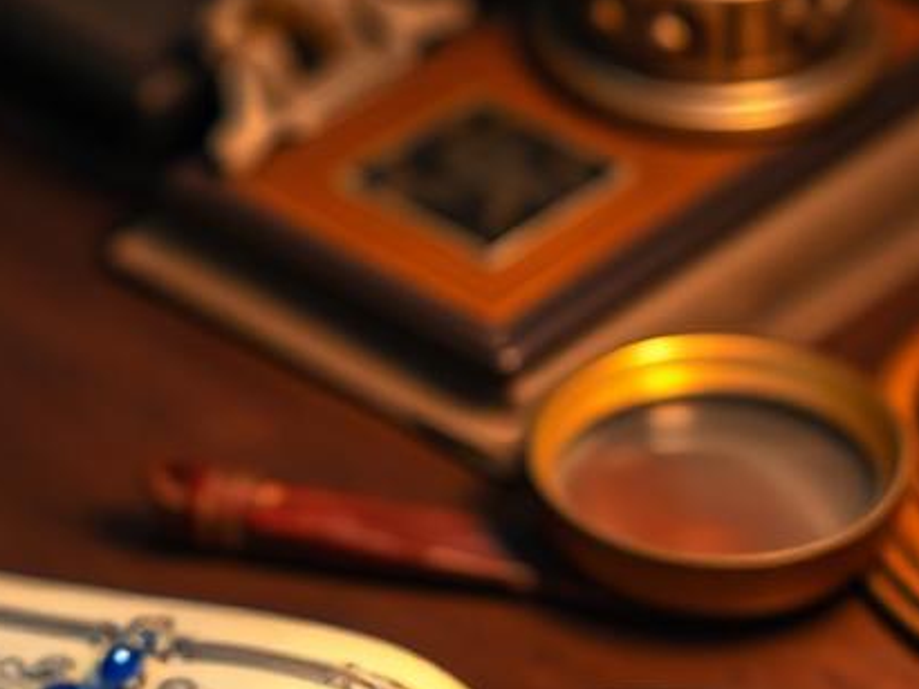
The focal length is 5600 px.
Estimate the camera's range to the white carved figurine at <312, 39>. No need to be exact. Roughly 144 centimeters.
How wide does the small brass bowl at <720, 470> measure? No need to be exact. I'd estimate 9 centimeters.
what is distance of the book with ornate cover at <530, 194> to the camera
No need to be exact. The camera is 139 centimeters from the book with ornate cover at <530, 194>.
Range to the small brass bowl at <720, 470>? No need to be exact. 133 centimeters from the camera.
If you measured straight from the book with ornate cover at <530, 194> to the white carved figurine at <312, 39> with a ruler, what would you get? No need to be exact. ~9 centimeters
